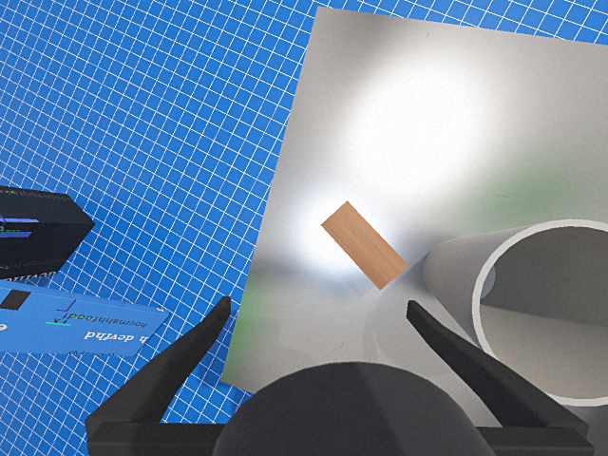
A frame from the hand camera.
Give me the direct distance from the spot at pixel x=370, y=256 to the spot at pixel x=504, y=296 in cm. 10
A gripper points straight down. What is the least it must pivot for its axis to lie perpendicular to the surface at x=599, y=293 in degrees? 82
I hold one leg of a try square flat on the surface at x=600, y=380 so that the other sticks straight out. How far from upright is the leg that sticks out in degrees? 83
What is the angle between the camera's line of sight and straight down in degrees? 8
